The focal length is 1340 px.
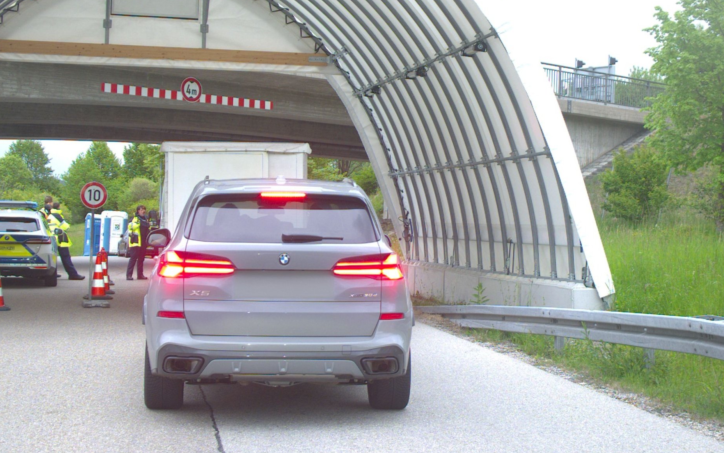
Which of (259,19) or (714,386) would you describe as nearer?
(714,386)

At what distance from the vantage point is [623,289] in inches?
695

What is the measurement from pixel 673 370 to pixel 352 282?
4.38 metres

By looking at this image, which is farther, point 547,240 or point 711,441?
point 547,240

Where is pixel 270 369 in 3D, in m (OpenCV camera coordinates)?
(-0.62, 0.96, 9.08)

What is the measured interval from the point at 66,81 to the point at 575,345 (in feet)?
83.7

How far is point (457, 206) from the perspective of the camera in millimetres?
24373

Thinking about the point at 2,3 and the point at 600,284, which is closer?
the point at 600,284

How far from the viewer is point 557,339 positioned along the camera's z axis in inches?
606

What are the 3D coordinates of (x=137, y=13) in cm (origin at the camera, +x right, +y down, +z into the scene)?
(-444, -417, 2633)

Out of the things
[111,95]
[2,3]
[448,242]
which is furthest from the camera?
[111,95]

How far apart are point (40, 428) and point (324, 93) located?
3423 centimetres

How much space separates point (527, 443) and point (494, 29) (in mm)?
10642

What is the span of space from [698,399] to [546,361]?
9.67 ft

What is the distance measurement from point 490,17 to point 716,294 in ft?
17.3

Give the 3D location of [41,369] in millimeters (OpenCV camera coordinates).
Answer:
(-2990, 1325, 12463)

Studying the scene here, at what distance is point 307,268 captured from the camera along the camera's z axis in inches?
362

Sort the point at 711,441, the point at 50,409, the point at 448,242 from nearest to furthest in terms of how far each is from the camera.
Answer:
the point at 711,441 < the point at 50,409 < the point at 448,242

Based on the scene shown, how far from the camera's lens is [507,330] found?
648 inches

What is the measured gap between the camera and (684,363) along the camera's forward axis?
12.5 m

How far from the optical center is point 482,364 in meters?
13.5

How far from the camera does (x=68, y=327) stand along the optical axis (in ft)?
55.6

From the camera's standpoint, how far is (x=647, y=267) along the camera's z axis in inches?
732
